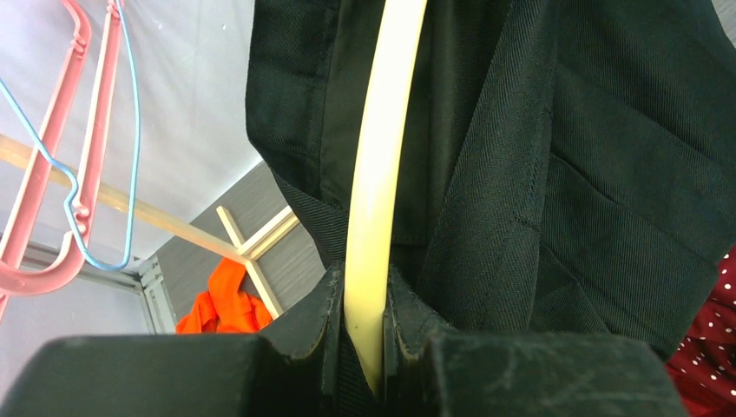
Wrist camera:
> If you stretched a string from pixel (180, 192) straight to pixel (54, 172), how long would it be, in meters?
0.348
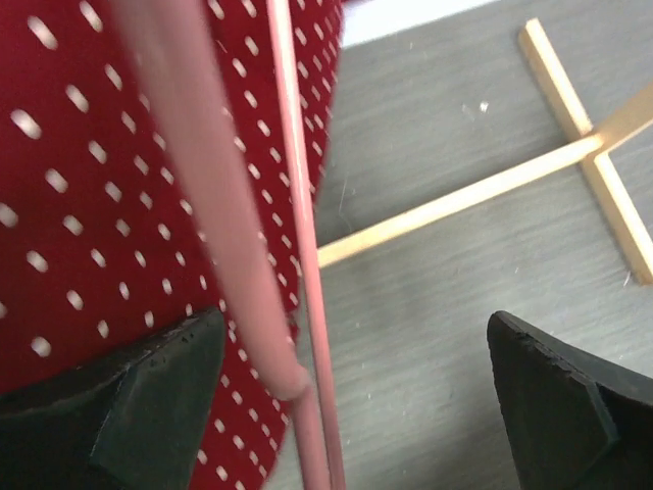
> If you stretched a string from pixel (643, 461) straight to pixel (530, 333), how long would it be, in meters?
0.050
